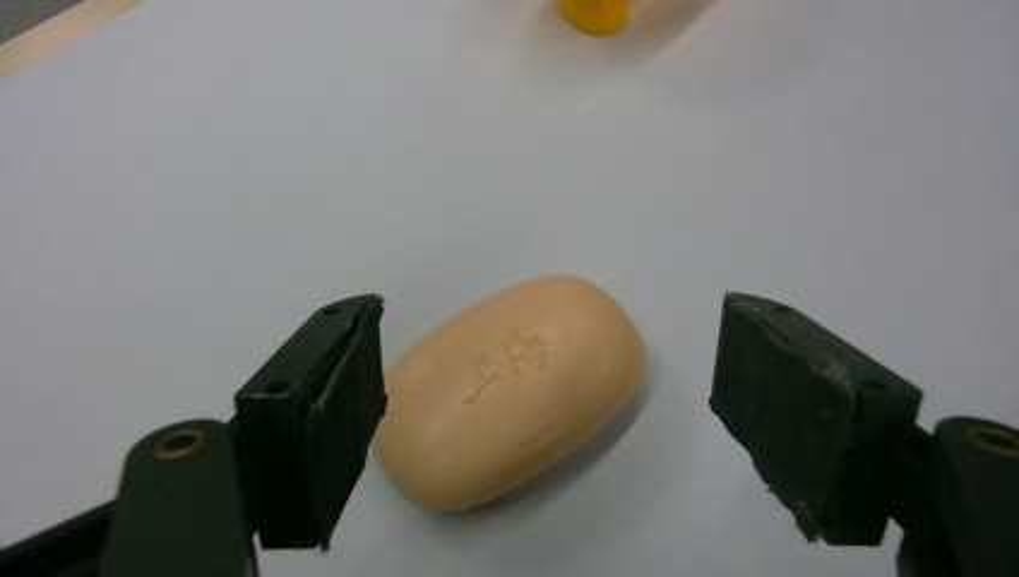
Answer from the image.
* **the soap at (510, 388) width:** 6 centimetres
